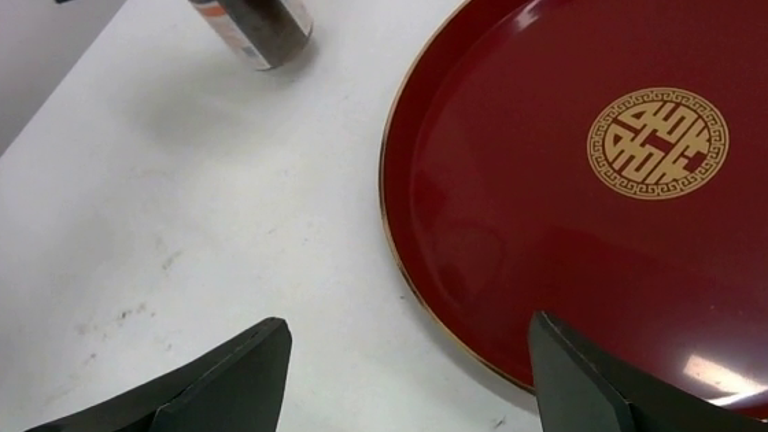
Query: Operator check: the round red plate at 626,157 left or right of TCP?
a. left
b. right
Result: b
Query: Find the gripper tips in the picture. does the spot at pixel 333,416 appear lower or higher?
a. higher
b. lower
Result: b
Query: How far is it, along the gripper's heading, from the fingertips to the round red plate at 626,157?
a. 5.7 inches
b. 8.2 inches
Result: a
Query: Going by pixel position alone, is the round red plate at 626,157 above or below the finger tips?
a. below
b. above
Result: b
